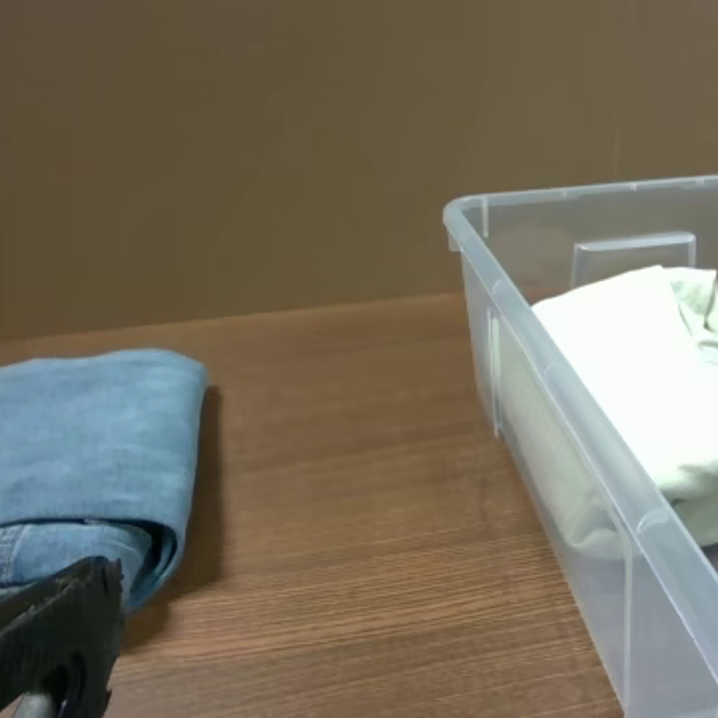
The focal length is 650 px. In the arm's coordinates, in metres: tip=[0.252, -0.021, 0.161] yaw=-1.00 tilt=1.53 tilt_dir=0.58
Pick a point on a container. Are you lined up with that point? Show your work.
Container: at (641, 194)
Spot straight below the gripper: below the image
Offset right in the image ~ 0.133 m
Offset up in the image ~ 0.377 m
Image right, in the arm's axes = (cos(yaw), sin(yaw)) = (cos(-1.00), sin(-1.00)) = (0.540, -0.841)
Image up, in the arm's axes = (-sin(yaw), cos(yaw)) = (0.841, 0.540)
Move = offset right * image right + offset up * image up = 0.133 * (0.540, -0.841) + 0.377 * (0.841, 0.540) = (0.389, 0.092) m
Goal = tip + move = (0.252, -0.021) + (0.389, 0.092) = (0.641, 0.071) m
Length of the move = sqrt(0.389**2 + 0.092**2) = 0.400 m
Lined up (within 0.02 m)? 0.400 >= 0.02, so no
